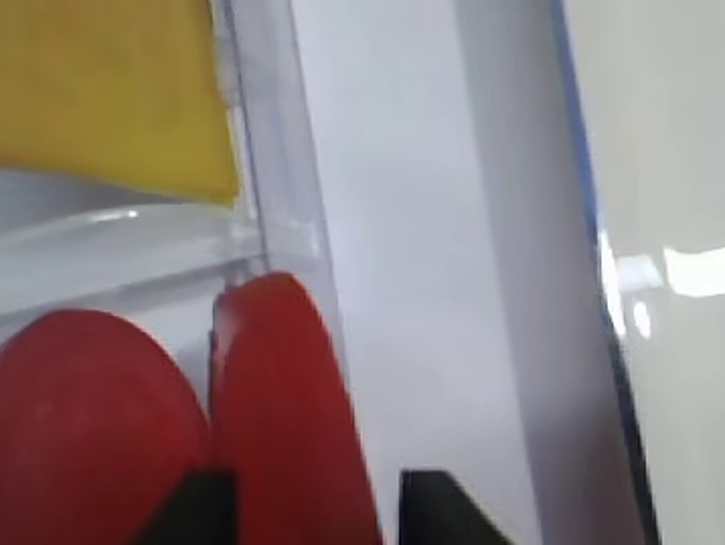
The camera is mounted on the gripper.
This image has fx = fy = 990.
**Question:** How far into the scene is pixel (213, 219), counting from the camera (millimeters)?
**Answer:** roughly 208 millimeters

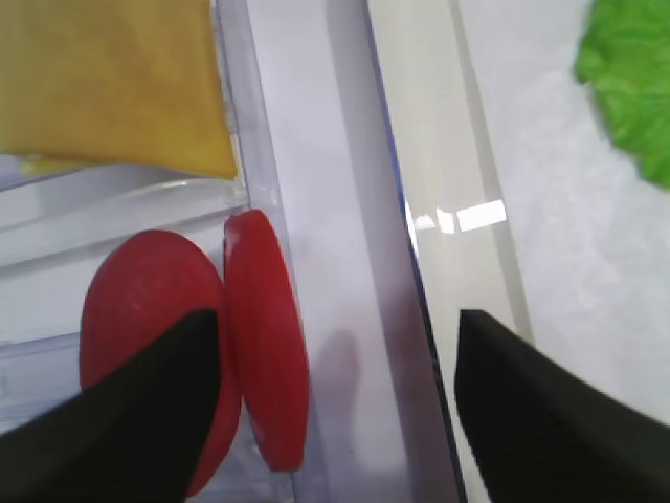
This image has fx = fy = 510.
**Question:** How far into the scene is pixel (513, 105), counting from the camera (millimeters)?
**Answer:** roughly 190 millimeters

